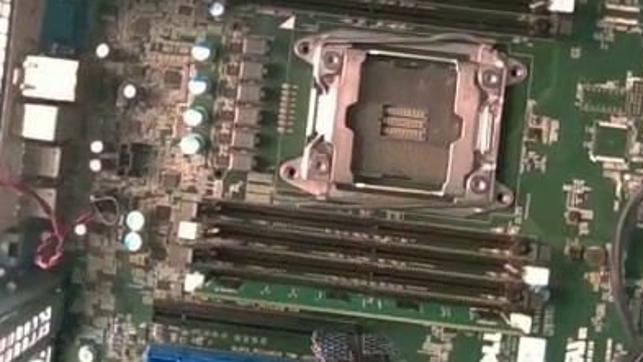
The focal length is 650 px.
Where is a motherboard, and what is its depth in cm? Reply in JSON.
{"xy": [370, 125], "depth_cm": 28.8}
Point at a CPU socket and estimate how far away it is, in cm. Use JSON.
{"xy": [403, 113], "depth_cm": 28.8}
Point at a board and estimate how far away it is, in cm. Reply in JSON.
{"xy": [604, 113], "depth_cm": 28.7}
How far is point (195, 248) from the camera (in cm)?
27.9
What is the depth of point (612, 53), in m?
0.287
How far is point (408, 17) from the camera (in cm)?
29.0
